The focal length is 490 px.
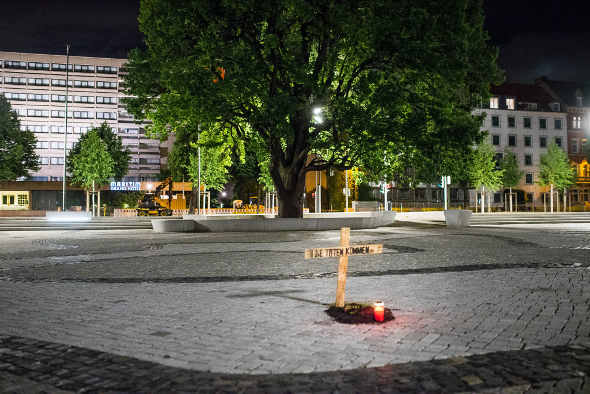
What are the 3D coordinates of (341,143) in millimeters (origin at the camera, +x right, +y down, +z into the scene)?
(2276, -2611, 23531)

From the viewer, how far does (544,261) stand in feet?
38.1

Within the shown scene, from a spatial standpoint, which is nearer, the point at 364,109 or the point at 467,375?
the point at 467,375

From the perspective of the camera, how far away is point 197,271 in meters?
10.5

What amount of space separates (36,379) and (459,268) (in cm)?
877

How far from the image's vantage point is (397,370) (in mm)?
4102

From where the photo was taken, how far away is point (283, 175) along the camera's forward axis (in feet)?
81.8

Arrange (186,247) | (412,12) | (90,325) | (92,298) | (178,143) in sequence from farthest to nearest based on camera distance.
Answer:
(178,143) > (412,12) > (186,247) > (92,298) > (90,325)

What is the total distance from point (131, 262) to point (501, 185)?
1839 inches

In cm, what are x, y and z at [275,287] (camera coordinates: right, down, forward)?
(-33, 156, 841)

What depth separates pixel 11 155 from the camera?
5453 centimetres

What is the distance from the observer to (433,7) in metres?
20.8

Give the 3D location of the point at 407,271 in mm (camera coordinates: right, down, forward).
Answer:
(2389, 1570, 10297)

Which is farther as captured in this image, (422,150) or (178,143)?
(178,143)

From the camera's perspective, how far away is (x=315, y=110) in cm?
2255

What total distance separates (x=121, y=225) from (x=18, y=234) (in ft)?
21.4

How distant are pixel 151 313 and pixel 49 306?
1.72 meters

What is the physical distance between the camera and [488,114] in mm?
67625

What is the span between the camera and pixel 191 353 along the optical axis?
4.63 meters

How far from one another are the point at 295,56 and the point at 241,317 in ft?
56.7

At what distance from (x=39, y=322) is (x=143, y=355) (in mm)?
2242

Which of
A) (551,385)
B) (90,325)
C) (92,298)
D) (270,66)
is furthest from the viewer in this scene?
(270,66)

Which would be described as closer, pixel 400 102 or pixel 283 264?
pixel 283 264
